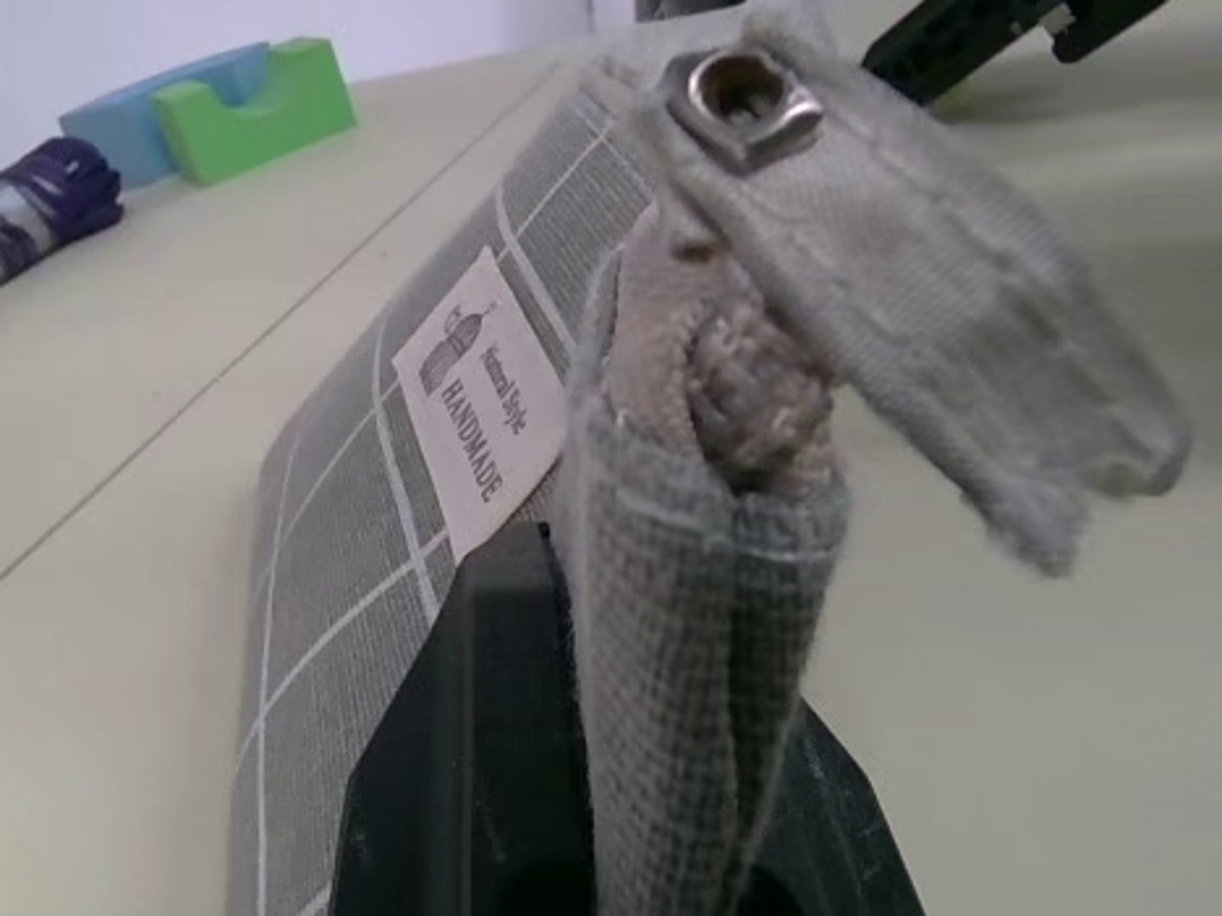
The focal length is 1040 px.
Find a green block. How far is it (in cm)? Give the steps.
Position in the image: (218, 140)
Opposite edges: (169, 143), (340, 78)
Size in the image = √((340 - 169)² + (143 - 78)²) = 183 px
Physical size ≈ 10.7 cm
Depth = focal length · physical size / size in the image = 1040 · 10.7 / 183 = 60.8 cm
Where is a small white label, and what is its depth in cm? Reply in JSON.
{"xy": [480, 383], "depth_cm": 14.9}
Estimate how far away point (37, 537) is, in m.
0.285
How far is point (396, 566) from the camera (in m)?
0.146
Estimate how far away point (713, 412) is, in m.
0.059
